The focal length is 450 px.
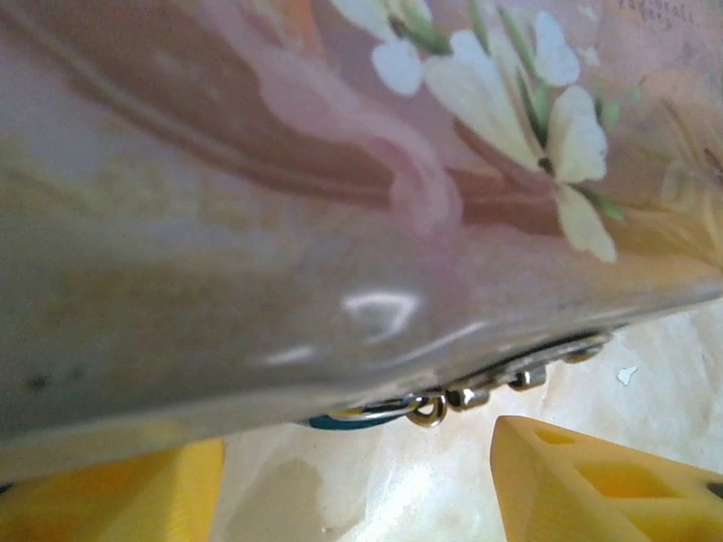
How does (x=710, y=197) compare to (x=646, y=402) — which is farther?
(x=646, y=402)

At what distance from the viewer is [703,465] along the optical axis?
0.200 meters

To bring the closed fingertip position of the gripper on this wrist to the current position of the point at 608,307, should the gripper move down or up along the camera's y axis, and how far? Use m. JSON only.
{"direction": "up", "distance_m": 0.031}

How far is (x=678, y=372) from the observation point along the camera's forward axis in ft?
0.691

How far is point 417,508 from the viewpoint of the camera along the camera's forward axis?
0.122 meters

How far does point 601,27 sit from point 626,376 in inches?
6.66

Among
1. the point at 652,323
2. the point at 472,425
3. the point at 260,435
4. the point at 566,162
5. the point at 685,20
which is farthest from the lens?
the point at 652,323

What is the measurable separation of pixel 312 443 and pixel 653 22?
0.362ft

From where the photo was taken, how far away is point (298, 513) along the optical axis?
106 mm

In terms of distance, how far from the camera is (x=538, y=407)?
156 millimetres

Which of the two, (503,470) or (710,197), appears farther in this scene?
(503,470)

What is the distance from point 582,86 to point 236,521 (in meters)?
0.105

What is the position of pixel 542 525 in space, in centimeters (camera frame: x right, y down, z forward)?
(3.0, 4.0, 7.1)

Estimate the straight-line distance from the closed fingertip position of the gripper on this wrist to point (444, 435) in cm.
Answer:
4.9

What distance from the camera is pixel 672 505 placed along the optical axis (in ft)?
0.192

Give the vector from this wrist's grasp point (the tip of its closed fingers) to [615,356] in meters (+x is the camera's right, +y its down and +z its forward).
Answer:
(0.110, 0.000, 0.094)

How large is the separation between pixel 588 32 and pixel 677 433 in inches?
8.09

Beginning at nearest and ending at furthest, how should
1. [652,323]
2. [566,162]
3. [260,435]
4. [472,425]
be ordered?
[566,162] < [260,435] < [472,425] < [652,323]

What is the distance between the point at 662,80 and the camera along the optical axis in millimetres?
67

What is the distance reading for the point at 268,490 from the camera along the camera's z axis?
0.103 meters

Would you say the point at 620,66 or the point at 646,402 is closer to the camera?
the point at 620,66

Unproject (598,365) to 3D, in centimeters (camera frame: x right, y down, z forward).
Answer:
(9.9, 3.7, 18.0)

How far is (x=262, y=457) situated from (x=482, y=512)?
0.236 feet

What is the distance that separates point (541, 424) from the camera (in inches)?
3.40

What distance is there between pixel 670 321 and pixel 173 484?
0.239 m

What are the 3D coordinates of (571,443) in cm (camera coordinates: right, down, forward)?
(3.8, 2.9, 7.7)

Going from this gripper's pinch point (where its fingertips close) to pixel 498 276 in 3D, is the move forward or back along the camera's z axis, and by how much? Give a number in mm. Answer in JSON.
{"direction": "back", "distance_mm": 56}
